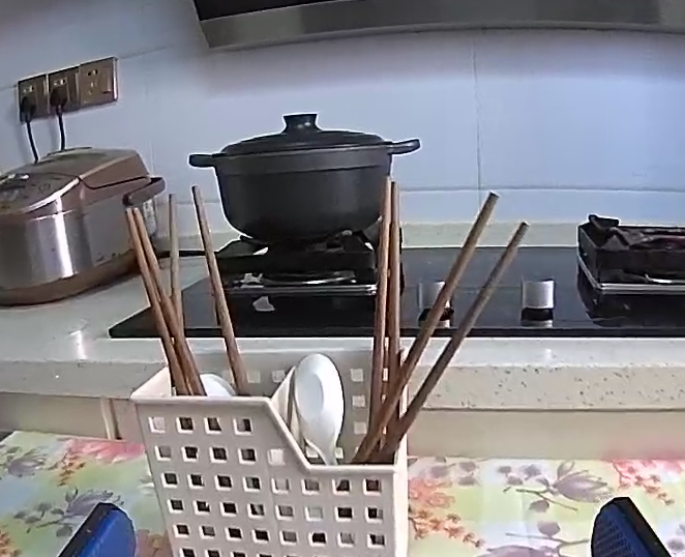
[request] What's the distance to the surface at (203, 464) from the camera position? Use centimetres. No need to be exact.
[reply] Depth: 34 centimetres.
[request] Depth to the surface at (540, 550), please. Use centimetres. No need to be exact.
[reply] The depth is 39 centimetres.
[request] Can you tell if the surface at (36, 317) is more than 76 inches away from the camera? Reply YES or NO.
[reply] NO
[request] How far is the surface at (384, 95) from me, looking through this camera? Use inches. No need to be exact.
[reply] I'd say 42 inches.
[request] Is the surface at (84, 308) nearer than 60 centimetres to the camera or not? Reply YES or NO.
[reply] NO
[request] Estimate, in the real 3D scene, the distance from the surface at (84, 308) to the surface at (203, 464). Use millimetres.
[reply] 558 millimetres or so.
